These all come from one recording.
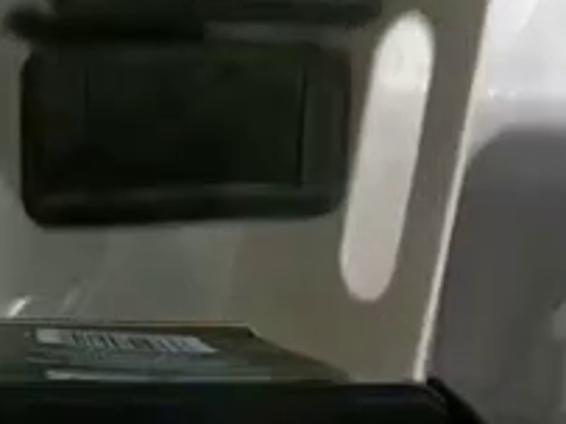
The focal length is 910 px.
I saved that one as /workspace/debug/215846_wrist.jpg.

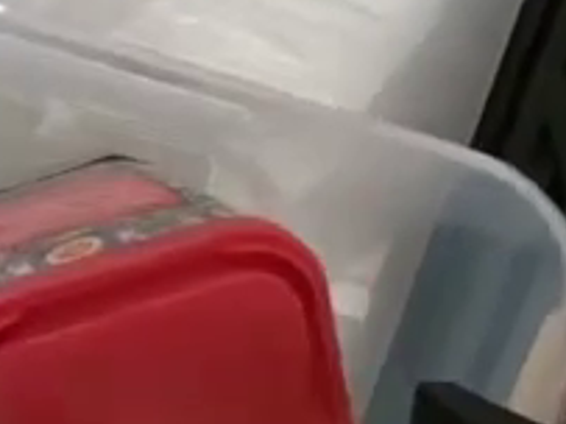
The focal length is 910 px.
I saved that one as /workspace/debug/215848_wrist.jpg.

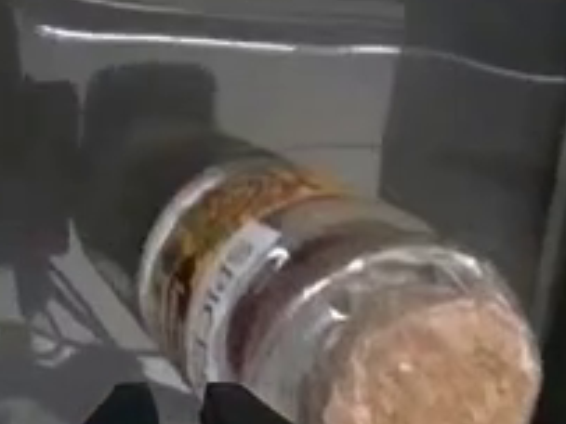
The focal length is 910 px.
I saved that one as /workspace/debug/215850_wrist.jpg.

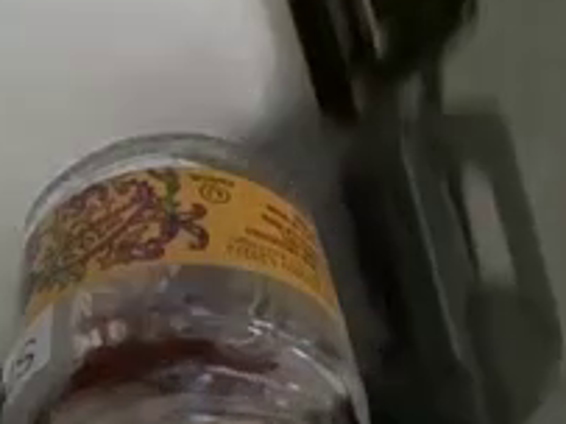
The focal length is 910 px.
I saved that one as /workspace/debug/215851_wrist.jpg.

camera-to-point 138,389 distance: 81 mm
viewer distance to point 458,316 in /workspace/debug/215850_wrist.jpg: 121 mm
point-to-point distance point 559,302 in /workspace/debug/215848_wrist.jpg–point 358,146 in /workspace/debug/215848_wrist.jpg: 54 mm
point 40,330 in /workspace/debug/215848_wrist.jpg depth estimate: 98 mm
